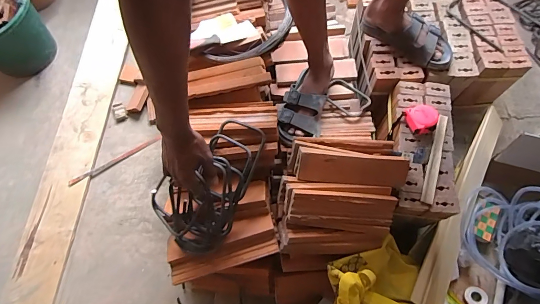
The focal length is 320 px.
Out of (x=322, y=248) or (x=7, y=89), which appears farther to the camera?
(x=7, y=89)

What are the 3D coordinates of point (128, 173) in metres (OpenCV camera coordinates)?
(-0.446, 0.067, 1.003)

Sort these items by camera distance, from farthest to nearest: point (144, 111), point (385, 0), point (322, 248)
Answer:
1. point (144, 111)
2. point (385, 0)
3. point (322, 248)

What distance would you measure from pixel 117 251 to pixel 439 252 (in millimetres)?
872

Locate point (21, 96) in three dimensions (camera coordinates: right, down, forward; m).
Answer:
(-0.888, -0.198, 1.137)

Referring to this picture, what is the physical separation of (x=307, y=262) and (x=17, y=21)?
1.135 meters

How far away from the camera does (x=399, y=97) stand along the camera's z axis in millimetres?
827

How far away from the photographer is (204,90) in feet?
2.298

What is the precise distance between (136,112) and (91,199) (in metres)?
0.313

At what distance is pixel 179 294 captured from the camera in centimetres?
85.9

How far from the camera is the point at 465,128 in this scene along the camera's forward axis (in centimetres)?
103.7

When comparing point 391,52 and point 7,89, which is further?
point 7,89

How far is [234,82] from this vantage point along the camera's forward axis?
0.709 m

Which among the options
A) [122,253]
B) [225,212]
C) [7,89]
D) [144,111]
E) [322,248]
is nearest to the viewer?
[225,212]

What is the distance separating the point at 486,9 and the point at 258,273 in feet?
3.210

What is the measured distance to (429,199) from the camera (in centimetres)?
71.2

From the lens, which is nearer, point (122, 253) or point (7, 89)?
point (122, 253)

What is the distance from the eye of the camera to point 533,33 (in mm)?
1162

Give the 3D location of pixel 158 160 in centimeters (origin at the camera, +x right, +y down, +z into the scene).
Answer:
(-36.0, 2.8, 102.3)

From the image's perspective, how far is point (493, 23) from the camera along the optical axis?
35.58 inches

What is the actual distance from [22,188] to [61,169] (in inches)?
4.99

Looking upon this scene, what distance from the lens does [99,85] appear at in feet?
3.629

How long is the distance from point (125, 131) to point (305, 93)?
0.642 meters
